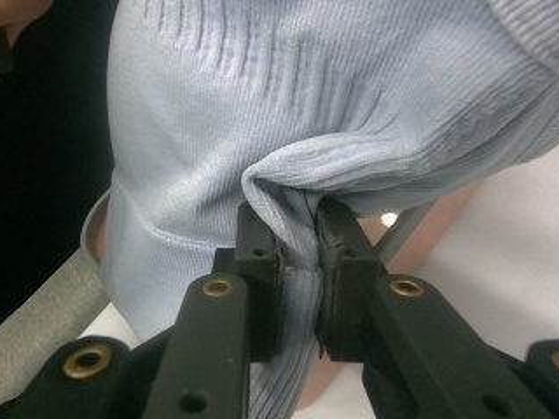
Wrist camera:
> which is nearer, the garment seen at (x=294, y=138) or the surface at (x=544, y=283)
The garment seen at (x=294, y=138)
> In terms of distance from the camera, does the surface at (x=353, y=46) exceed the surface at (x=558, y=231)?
No
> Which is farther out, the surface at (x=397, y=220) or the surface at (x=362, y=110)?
The surface at (x=397, y=220)
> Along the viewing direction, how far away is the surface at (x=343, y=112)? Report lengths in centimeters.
Around 9.5 cm
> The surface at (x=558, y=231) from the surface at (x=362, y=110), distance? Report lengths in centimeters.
Around 20.6 cm
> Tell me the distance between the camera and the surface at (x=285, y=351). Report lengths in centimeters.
Around 8.9 cm
